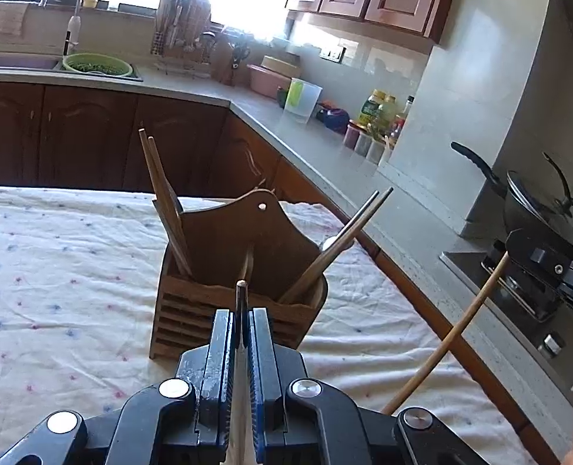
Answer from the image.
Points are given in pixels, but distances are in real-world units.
range the point at x=147, y=201 to the point at x=43, y=144: 0.834 meters
distance the point at x=319, y=407 to the point at x=412, y=403: 0.411 meters
depth to the point at x=319, y=407: 0.068 meters
the point at x=43, y=144 z-depth: 1.060 meters
measured distance the point at x=378, y=95 to the point at x=389, y=288: 0.963 meters
the point at x=389, y=288 depth estimate: 0.623 meters
depth of the point at x=378, y=95: 1.328 meters
the point at x=147, y=201 depth: 0.578 meters
